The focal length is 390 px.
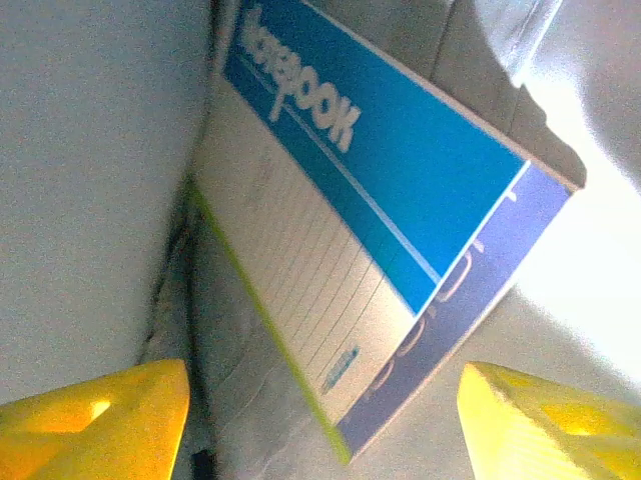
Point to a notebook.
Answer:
[381, 200]

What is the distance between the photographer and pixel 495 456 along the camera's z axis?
0.250 ft

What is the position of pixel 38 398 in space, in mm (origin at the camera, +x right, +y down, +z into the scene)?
(-51, 29, 71)

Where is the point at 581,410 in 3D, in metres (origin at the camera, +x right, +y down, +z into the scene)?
(0.048, 0.031, 0.071)

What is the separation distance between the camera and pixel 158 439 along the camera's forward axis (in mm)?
80

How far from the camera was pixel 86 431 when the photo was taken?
0.201 ft

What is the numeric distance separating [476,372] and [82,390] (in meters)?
0.080

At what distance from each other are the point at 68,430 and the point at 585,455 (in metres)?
0.087

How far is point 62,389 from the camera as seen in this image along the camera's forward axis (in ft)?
0.246

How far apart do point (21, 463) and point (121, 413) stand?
0.047 feet

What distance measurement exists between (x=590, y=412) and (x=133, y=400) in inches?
3.25

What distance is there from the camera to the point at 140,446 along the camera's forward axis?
7.2cm

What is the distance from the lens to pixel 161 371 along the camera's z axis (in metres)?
0.083

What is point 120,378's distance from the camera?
3.17 inches

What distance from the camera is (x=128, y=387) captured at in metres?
0.076
